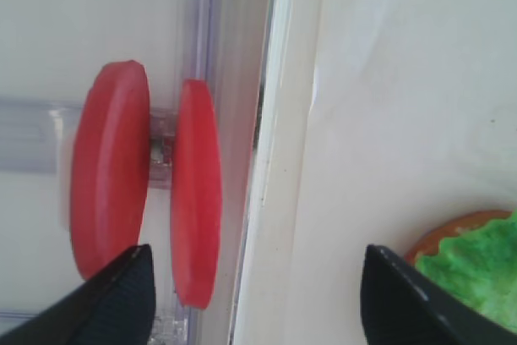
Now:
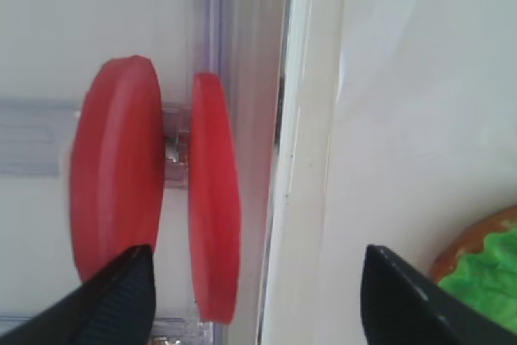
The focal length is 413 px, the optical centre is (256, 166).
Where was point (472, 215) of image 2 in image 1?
[430, 221]
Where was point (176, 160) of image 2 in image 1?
[160, 161]
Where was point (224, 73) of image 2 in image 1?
[209, 82]
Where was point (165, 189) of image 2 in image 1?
[149, 189]
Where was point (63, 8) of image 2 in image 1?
[61, 15]
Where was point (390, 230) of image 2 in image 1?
[356, 234]
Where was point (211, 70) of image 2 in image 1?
[198, 78]
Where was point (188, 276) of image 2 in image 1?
[166, 274]
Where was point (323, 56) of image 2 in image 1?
[299, 71]
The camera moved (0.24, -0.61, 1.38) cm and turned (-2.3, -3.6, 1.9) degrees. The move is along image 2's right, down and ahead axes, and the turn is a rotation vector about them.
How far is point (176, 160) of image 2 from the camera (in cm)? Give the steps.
In image 1: (160, 161)
Lens distortion: small
Corrected for the turn = (160, 161) rotated by (2.3, 3.6, -1.9) degrees = (187, 147)
Shift in y = 147 − 160 = -13 px
Pixels from centre = 147 − 166 = -19 px
Depth = (focal length × move down − pixels from centre × move ahead) / shift = (413 × (-0.61) − (-19) × 1.38) / (-13) = (-251.93 − (-26.22)) / (-13) = -225.71 / (-13) = 17.4 cm
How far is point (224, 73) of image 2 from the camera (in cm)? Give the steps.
In image 1: (209, 82)
Lens distortion: small
Corrected for the turn = (209, 82) rotated by (2.3, 3.6, -1.9) degrees = (232, 66)
Shift in x = 232 − 224 = 8 px, too small to triangulate
Depth by eye ≈ 17.1 cm
